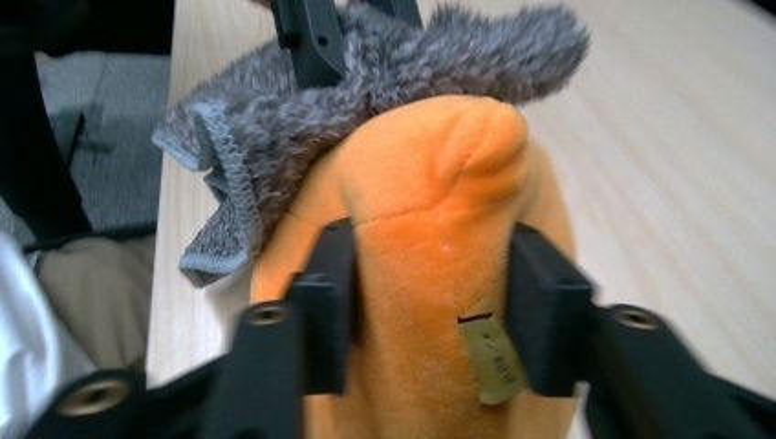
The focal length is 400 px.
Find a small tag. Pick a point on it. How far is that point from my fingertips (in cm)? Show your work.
Where the fingertips would meet: at (419, 242), depth ≈ 11.2 cm
Small tag: at (495, 361), depth ≈ 8.5 cm
Forward = object depth − fingertip depth = 8.5 − 11.2 = -2.7 cm
Right of the fingertips ≈ 1.4 cm
Down from the fingertips ≈ 2.4 cm
Total distance = √(forward² + right² + down²) = √((-2.7)² + 1.4² + 2.4²) = 3.9 cm
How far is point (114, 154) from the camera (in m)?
1.162
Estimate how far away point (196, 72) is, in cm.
32.0
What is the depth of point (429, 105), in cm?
10.9
